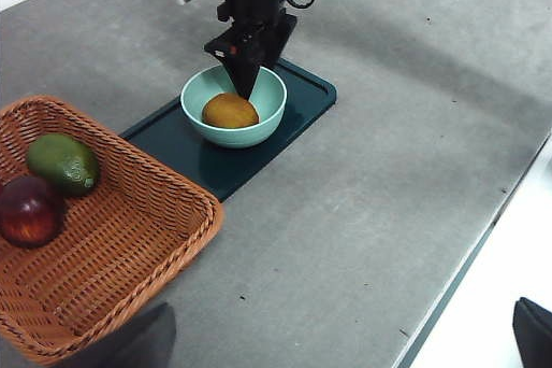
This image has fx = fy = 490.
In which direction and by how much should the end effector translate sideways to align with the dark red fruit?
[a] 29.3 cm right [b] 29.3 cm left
[b]
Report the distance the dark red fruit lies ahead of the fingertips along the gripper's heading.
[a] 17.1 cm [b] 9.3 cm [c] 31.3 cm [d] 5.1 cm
[c]
